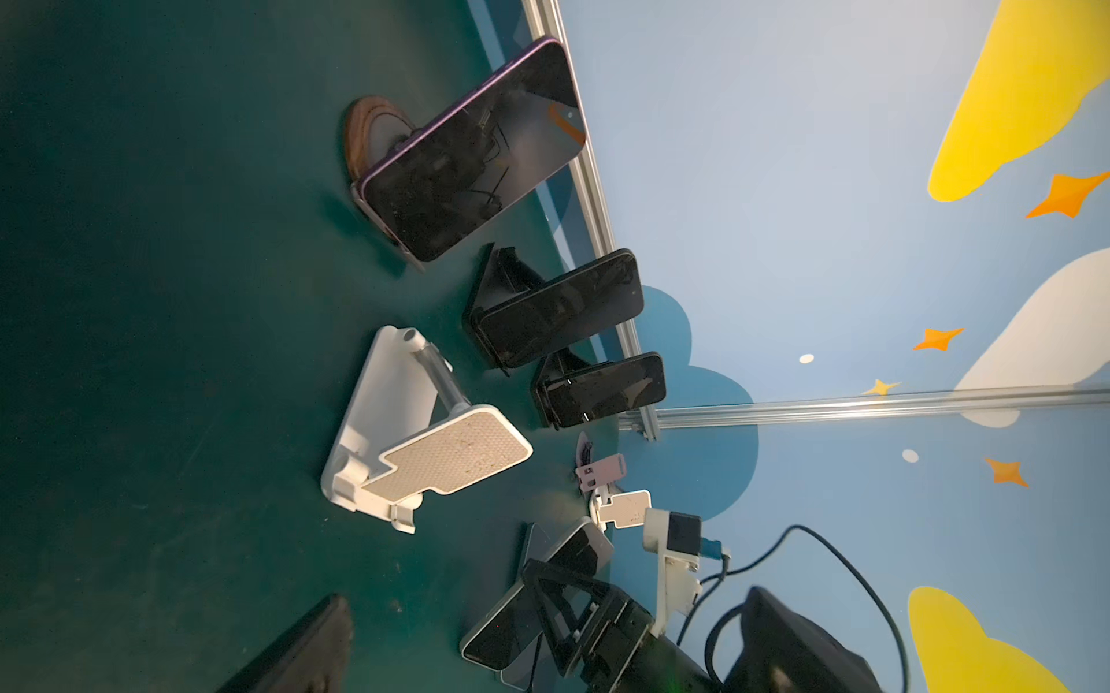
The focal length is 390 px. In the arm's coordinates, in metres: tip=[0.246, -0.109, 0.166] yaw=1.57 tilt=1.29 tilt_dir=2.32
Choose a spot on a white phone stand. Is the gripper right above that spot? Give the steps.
White phone stand: pixel (431, 457)
Spot straight below the gripper: (180, 548)
Gap right in the image ≈ 0.079 m
Gap up in the image ≈ 0.034 m
Image right, in the arm's axes = (cos(yaw), sin(yaw)) = (cos(1.57), sin(1.57)) = (0.001, 1.000)
Image up, in the arm's axes = (-sin(yaw), cos(yaw)) = (-1.000, 0.001)
Move = gap right × image right + gap up × image up = 0.079 × (0.001, 1.000) + 0.034 × (-1.000, 0.001) = (-0.034, 0.079) m
Goal = tip + move = (0.246, -0.109) + (-0.034, 0.079) = (0.212, -0.030) m
Length of the move = √((-0.034)² + 0.079²) = 0.086 m
Lined up (within 0.02 m)? 0.086 ≥ 0.02, so no
